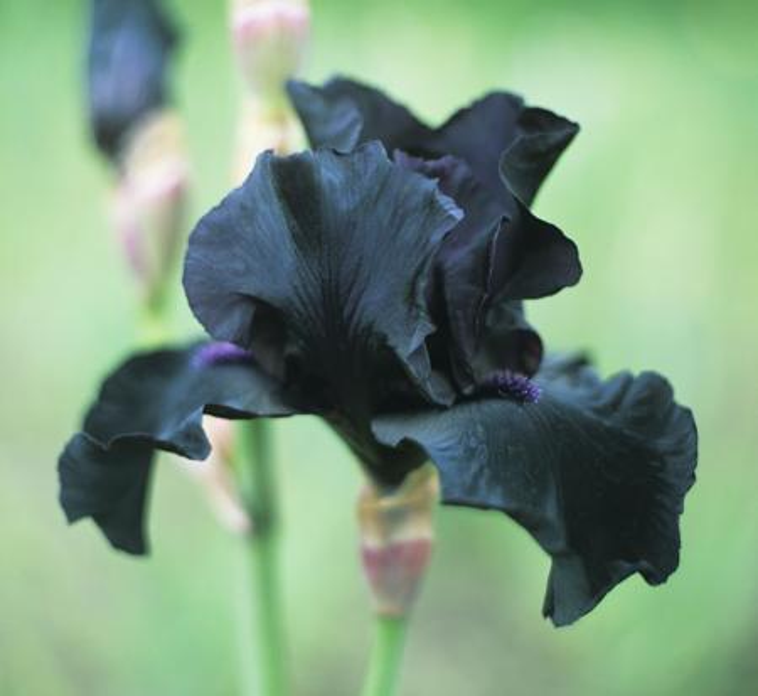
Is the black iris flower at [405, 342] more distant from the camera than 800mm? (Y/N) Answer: N
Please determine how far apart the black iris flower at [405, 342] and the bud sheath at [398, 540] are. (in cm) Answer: approximately 6.1cm
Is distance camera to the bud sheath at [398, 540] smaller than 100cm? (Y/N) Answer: Y
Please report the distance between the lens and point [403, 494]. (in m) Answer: approximately 0.399m
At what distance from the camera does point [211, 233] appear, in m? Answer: approximately 0.368m
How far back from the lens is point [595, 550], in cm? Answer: approximately 35.2cm
